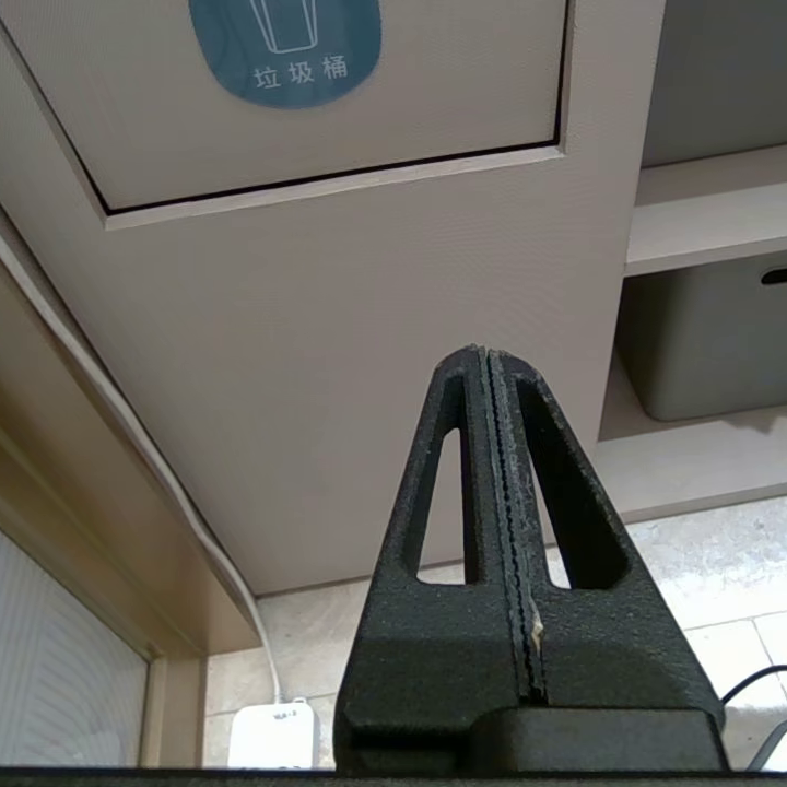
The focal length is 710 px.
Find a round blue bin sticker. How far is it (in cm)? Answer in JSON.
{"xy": [289, 50], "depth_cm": 40.4}
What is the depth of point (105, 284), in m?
0.500
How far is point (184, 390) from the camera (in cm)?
59.5
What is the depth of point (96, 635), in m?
0.670
